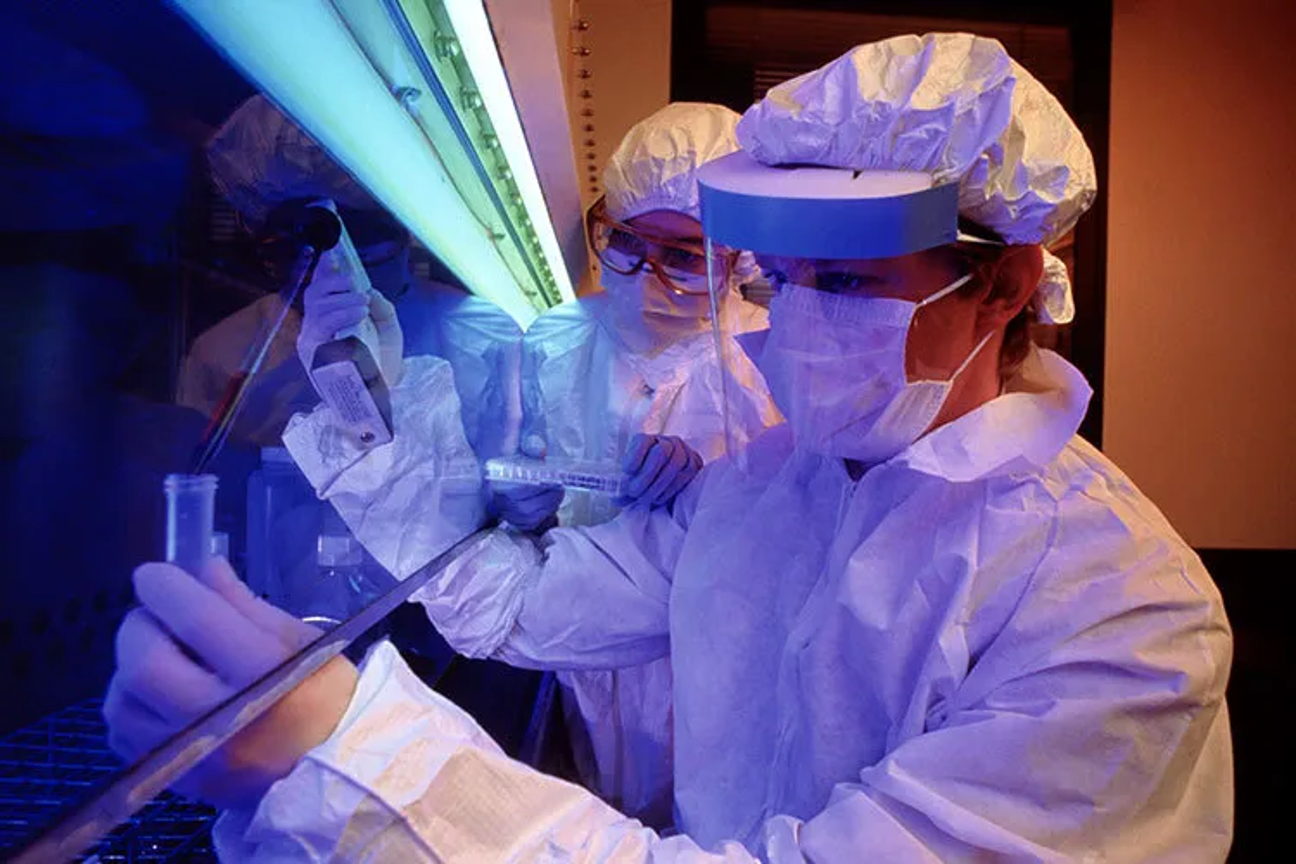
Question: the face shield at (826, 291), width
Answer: 22.2 cm

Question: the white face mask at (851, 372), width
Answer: 15.6 cm

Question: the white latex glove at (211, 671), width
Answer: 10.2 cm

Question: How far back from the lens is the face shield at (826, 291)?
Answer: 90.1 cm

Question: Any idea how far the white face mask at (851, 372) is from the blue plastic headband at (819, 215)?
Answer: 14.4 cm

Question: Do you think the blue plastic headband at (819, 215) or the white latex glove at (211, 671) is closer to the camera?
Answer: the white latex glove

